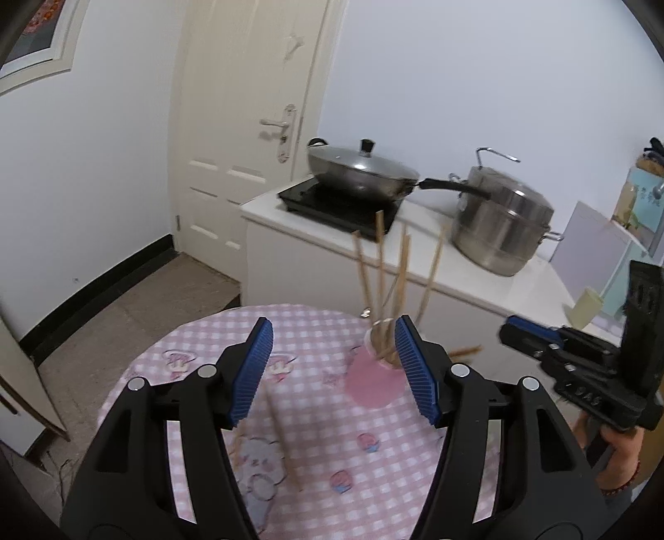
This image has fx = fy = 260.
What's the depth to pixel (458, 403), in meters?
0.061 meters
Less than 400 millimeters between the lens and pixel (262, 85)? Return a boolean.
false
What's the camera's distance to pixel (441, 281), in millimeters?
502 millimeters
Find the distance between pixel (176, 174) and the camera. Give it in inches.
51.2 inches
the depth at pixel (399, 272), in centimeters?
32.1 centimeters
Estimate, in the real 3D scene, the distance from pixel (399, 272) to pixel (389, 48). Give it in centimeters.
85.0 centimeters
